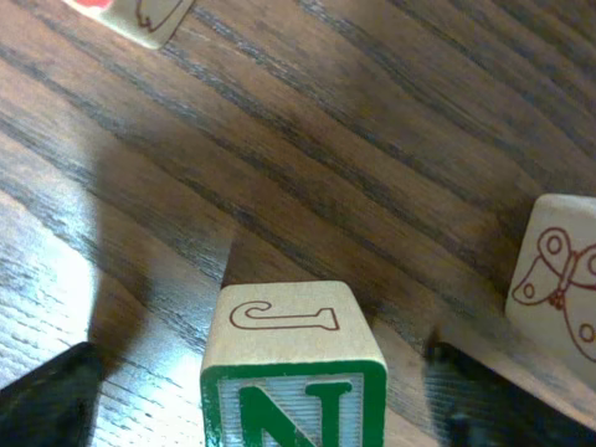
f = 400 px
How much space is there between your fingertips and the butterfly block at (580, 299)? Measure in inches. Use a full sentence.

Measured from the fingertips, the butterfly block at (580, 299) is 2.6 in away.

